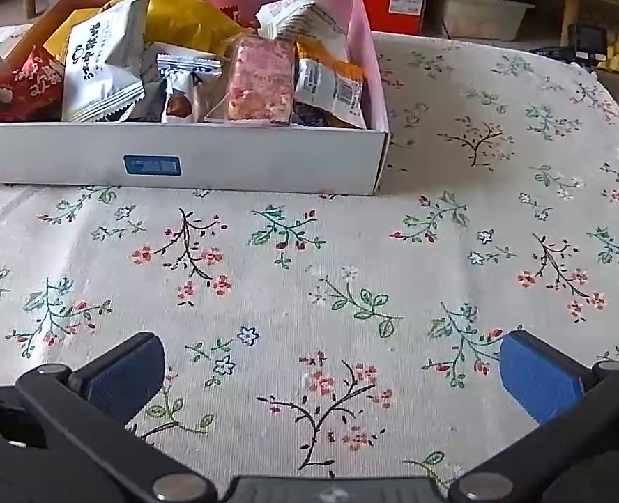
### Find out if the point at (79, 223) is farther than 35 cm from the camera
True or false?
false

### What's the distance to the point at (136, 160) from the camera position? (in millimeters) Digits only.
270

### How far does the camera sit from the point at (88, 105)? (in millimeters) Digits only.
272

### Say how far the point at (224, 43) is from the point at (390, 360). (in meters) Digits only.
0.218

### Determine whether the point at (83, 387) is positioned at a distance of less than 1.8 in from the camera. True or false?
false

